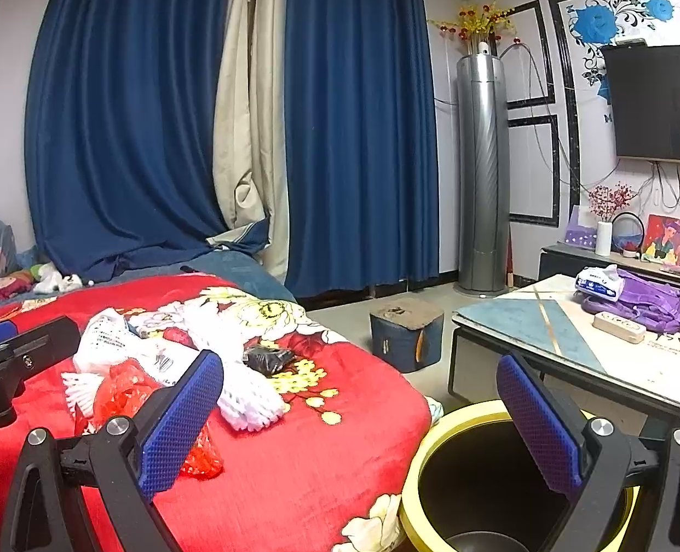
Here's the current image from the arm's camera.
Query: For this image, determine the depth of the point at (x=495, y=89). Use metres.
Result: 1.936
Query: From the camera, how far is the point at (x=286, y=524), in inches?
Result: 7.2
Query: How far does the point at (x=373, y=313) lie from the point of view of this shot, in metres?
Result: 1.480
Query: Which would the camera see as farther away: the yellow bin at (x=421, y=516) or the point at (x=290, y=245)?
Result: point at (x=290, y=245)
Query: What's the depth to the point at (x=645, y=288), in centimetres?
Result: 72.6
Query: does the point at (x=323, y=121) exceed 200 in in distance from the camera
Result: No
